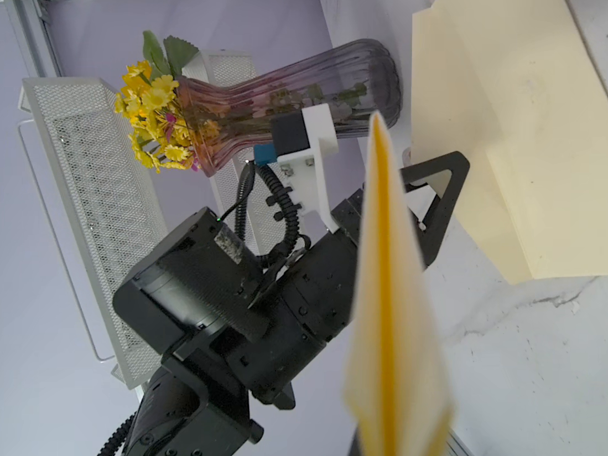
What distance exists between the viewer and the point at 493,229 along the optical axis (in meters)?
0.267

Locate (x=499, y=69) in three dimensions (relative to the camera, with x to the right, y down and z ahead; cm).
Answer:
(13.4, -10.2, 22.8)

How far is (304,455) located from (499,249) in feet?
1.839

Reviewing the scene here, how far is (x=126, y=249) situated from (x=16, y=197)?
0.645 ft

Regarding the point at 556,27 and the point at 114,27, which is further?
the point at 114,27

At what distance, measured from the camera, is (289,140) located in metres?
0.264

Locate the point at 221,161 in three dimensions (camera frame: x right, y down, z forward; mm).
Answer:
(-80, -66, 406)

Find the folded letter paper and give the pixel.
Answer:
(396, 334)

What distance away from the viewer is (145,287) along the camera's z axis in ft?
0.768

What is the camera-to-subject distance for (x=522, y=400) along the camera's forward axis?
325mm

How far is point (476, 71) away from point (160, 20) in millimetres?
518

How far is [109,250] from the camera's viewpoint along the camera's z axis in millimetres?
498

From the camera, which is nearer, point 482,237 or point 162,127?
point 482,237

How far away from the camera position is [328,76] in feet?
1.287

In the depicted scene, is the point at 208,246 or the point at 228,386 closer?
the point at 208,246

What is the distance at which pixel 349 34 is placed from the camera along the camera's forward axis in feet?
1.629

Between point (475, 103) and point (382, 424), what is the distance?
25.4 cm

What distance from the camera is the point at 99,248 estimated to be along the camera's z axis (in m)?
0.489
